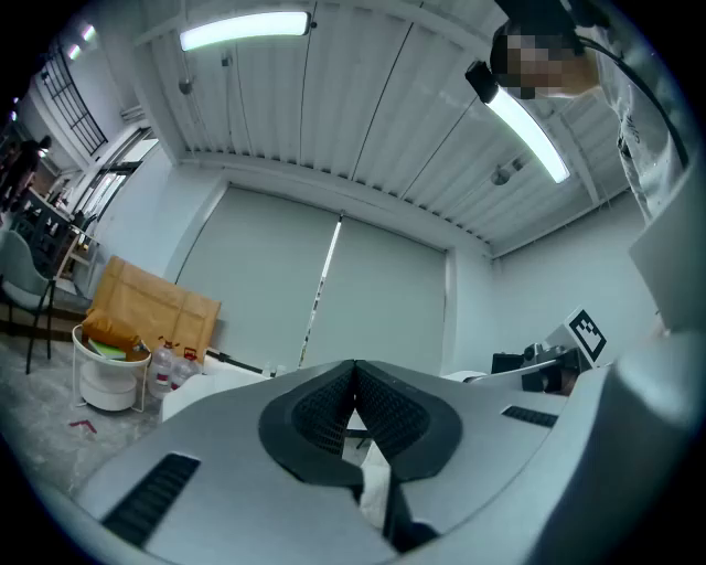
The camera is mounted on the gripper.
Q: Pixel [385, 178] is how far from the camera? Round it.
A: 2.0 m.
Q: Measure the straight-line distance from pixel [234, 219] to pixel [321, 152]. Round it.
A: 1.5 m.
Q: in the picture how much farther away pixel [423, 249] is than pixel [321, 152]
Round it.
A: 0.7 m.
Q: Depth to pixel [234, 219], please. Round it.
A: 1.9 m.
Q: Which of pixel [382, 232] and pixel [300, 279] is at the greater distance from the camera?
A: Pixel [382, 232].
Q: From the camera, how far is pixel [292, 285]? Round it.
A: 1.9 m.
